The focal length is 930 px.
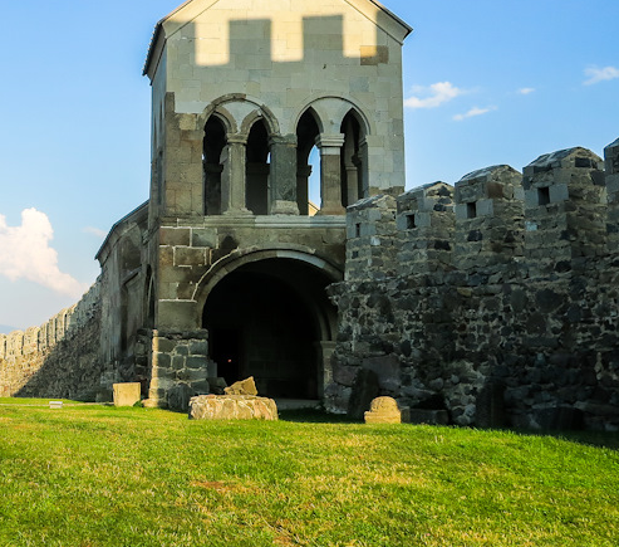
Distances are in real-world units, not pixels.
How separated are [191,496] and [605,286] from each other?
5951 millimetres

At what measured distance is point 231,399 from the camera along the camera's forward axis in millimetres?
13435

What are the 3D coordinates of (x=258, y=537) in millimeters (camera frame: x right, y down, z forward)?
(-325, 1593, 5890)

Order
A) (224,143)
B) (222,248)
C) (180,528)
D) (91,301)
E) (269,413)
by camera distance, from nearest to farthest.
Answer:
1. (180,528)
2. (269,413)
3. (222,248)
4. (224,143)
5. (91,301)

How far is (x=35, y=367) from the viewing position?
32.6m

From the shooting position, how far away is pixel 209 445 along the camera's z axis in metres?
9.50

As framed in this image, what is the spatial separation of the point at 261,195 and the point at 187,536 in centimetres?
1937

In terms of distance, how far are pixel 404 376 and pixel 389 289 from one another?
1.47 meters

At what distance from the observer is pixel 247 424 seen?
473 inches

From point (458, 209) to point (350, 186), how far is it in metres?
8.90

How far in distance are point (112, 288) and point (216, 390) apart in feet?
25.6

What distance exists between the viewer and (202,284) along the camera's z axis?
19781mm

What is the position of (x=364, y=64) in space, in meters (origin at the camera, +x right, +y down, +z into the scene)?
(1.26, -4.74, 21.11)

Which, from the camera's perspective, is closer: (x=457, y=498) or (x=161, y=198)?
(x=457, y=498)

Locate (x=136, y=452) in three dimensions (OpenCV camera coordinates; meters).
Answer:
(-1.68, 1.71, 9.14)

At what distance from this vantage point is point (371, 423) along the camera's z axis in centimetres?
1222

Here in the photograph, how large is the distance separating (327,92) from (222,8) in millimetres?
3027

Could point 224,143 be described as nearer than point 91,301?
Yes

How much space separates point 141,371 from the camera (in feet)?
68.0

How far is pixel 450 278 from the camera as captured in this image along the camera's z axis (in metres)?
13.7

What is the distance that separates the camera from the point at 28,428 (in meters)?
11.7

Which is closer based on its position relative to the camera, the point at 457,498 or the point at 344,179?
the point at 457,498

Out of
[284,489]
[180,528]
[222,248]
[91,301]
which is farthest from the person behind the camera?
[91,301]
